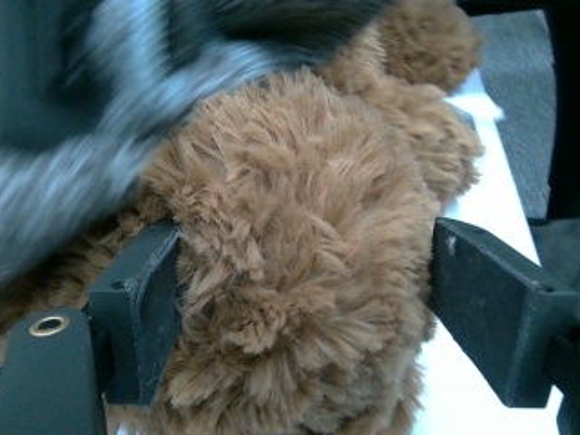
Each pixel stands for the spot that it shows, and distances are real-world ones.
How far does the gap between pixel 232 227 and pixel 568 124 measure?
40.6cm

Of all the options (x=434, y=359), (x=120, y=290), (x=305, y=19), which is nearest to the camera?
(x=120, y=290)

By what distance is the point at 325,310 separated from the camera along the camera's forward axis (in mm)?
81

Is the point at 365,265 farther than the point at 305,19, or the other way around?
the point at 305,19

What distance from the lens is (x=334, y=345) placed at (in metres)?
0.081

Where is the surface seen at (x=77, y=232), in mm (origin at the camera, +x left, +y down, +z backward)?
(50, 4, -91)

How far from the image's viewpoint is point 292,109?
0.091 meters

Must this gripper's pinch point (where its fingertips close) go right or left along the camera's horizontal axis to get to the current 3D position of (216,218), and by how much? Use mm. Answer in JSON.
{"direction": "left", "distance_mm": 21}

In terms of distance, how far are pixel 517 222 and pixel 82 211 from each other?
0.626 feet

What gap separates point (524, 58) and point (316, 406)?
5.118 feet

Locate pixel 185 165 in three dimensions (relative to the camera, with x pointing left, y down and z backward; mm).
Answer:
(23, -11, -86)

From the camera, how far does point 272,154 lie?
8.5 cm

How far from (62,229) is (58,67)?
40 millimetres

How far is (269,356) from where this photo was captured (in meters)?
0.082

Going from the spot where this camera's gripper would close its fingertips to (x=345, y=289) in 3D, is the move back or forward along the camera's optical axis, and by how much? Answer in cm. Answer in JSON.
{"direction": "back", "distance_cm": 3.2}

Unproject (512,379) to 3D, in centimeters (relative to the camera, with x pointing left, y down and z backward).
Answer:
(-4.1, 3.0, -7.3)

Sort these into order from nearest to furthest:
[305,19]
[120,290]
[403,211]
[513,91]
[120,290]
[403,211]
[305,19]
[513,91]

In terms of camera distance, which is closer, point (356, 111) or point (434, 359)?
point (356, 111)

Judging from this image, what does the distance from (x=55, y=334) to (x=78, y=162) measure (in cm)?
5.3

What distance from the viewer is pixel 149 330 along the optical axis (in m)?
0.071

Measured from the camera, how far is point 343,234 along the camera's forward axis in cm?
8.4

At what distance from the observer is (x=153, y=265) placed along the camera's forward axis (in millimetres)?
73

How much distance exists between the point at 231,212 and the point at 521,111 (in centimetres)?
134.3

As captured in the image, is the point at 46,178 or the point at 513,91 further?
the point at 513,91

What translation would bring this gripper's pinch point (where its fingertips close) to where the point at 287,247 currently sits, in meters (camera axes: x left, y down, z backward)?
(0.006, -0.001, 0.032)

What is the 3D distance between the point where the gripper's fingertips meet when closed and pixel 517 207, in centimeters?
14.0

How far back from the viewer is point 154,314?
7.3 cm
